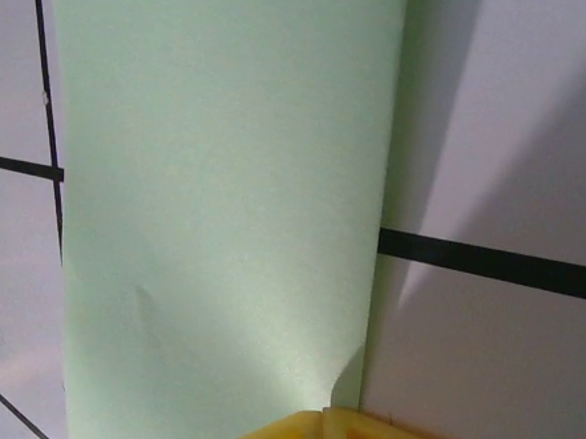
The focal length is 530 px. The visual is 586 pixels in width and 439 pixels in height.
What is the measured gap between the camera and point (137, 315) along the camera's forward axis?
128 mm

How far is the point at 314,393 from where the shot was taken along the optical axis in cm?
9.3

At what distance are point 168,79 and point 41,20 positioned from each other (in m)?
0.06

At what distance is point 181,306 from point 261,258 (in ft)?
0.10

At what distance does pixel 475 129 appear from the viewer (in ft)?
0.22

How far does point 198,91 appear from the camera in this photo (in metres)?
0.10

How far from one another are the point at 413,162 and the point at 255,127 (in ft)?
0.10

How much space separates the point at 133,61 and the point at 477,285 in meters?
0.09

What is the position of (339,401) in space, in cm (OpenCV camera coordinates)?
(0.8, 3.1, 8.9)

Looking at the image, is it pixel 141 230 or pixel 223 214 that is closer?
pixel 223 214

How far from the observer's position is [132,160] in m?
0.12

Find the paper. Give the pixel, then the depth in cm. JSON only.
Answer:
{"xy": [225, 161], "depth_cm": 10.0}

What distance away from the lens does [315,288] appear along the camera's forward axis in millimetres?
88

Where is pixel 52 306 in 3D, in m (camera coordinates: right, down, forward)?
(-0.076, 0.028, 0.168)

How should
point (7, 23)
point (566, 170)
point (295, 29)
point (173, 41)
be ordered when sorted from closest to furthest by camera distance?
point (566, 170) < point (295, 29) < point (173, 41) < point (7, 23)

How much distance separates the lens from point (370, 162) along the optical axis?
0.259 ft

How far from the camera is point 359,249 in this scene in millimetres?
82

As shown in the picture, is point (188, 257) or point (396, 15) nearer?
point (396, 15)
